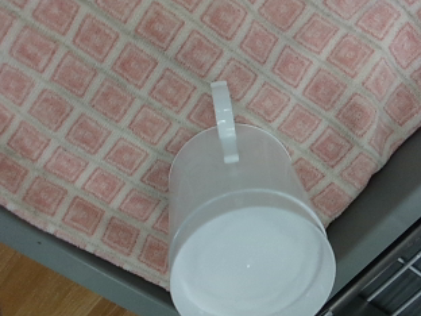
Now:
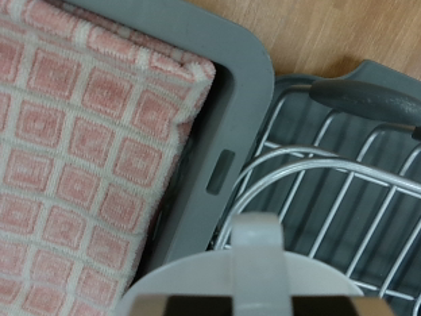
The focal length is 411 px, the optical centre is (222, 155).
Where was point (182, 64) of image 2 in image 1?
out of view
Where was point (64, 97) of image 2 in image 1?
out of view
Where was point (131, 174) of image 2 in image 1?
out of view
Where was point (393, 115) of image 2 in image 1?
out of view
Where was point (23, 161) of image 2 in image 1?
out of view
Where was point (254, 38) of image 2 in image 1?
out of view
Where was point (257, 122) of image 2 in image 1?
out of view
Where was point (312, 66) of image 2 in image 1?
out of view
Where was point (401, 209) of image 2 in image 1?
out of view
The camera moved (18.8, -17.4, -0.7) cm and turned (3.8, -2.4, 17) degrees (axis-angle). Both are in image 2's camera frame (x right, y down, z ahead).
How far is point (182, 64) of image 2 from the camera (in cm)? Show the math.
Match in image 1: out of view, so can't triangulate
Estimated depth ≈ 16.1 cm
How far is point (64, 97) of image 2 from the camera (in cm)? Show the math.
Match in image 1: out of view, so can't triangulate
Estimated depth ≈ 17.5 cm
